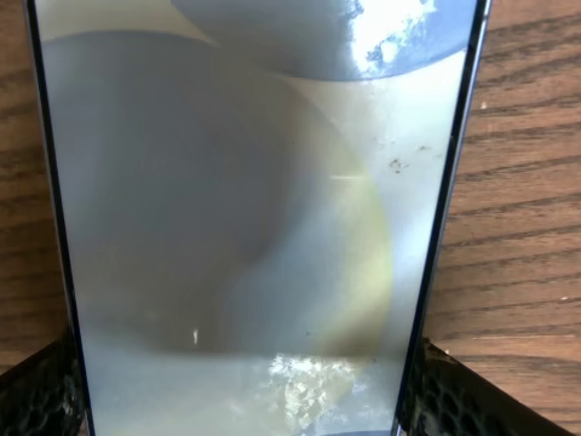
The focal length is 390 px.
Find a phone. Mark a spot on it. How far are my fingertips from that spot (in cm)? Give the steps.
Where the fingertips would meet: at (245, 358), depth ~ 9.5 cm
Phone: at (254, 119), depth ~ 7.2 cm
Forward = object depth - fingertip depth = 7.2 - 9.5 = -2.3 cm
Right of the fingertips ~ 0.2 cm
Down from the fingertips ~ -5.2 cm
Total distance = sqrt(forward**2 + right**2 + down**2) = sqrt((-2.3)**2 + 0.2**2 + (-5.2)**2) = 5.7 cm
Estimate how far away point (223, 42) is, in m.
0.07
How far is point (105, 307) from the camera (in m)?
0.09
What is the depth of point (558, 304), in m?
0.09
